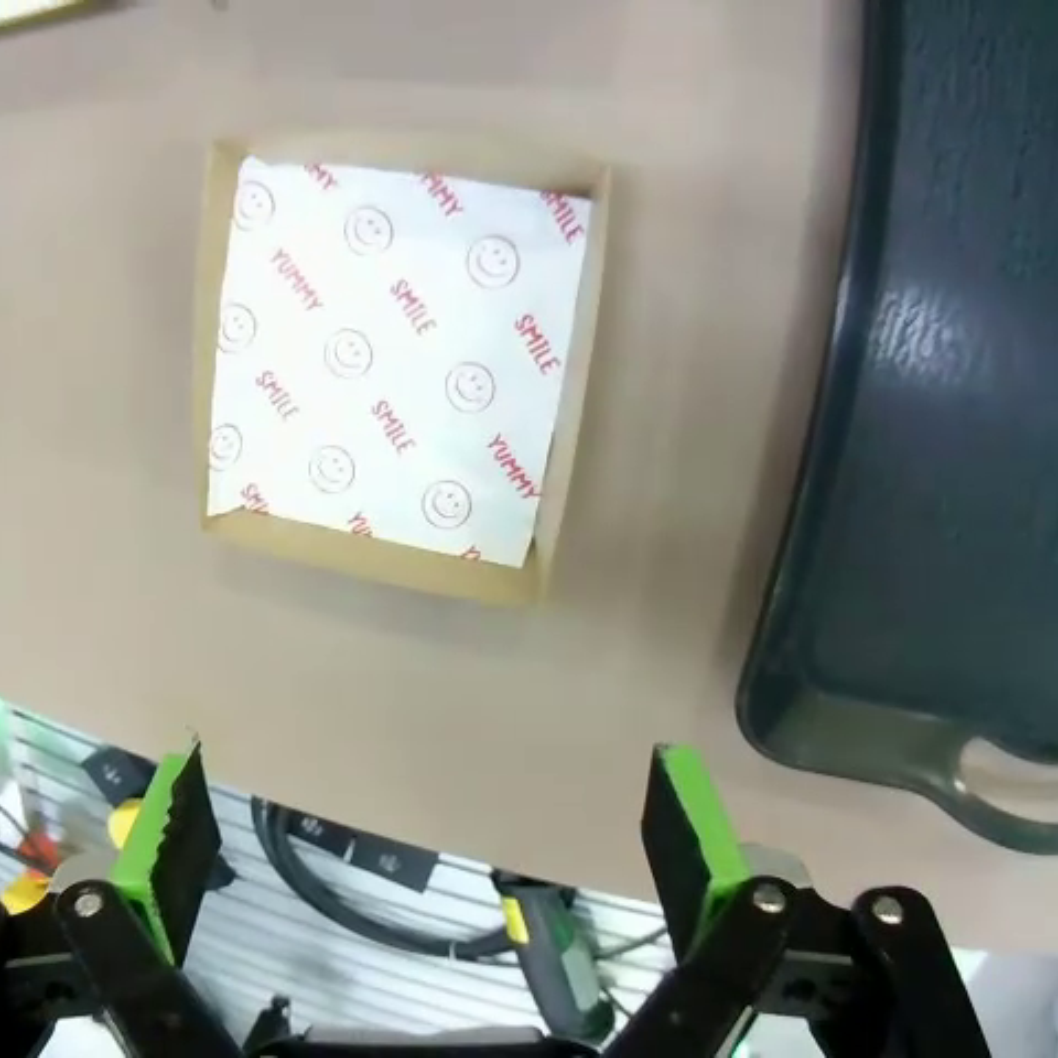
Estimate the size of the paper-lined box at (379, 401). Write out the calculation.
Physical size ~ 15.3 cm
Edge pixels: (356, 574), (417, 135)
Apparent size = sqrt((417 - 356)**2 + (574 - 135)**2) = 443 px
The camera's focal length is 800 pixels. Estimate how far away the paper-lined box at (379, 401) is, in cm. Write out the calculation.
Distance = focal length * physical size / apparent size = 800 * 15.3 / 443 = 27.6 cm
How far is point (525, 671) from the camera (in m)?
0.302
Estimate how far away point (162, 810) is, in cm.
11.3
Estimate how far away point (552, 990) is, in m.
0.504
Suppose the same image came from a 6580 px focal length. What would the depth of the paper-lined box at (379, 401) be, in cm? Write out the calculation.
Distance = focal length * physical size / apparent size = 6580 * 15.3 / 443 = 227.3 cm
